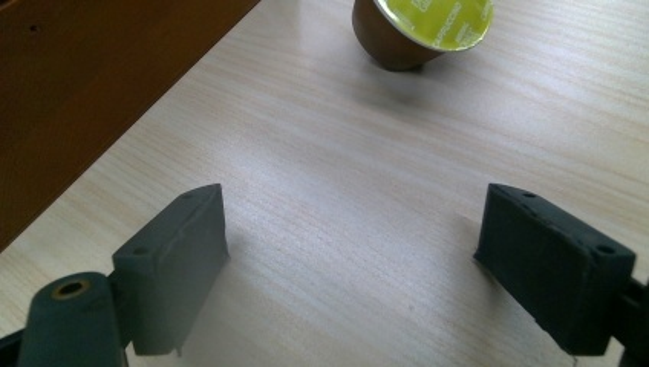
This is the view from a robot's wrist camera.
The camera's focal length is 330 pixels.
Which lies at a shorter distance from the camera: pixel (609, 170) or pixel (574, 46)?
pixel (609, 170)
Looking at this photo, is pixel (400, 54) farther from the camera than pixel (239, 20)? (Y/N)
N
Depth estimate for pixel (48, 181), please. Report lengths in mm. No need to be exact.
109
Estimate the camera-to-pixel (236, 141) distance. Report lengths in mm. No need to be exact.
125
